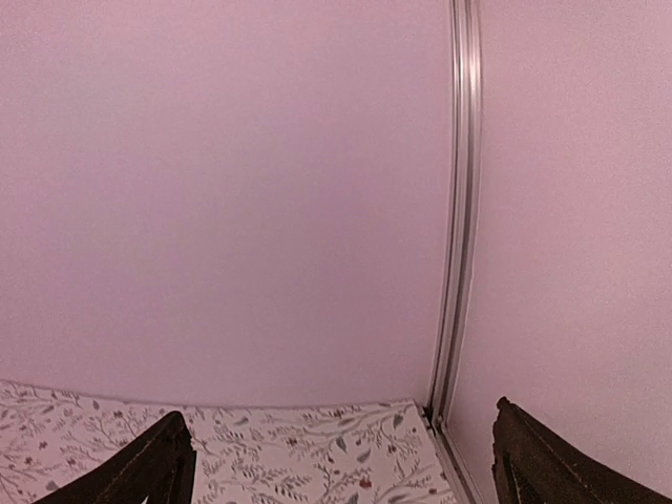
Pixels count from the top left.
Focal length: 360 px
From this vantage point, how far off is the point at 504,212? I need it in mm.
384 mm
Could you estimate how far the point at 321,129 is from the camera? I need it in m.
0.439 m
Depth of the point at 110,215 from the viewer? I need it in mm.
440 mm
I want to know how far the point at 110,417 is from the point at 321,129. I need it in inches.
22.0 in
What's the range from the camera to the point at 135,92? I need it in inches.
15.7 in
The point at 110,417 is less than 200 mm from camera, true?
no
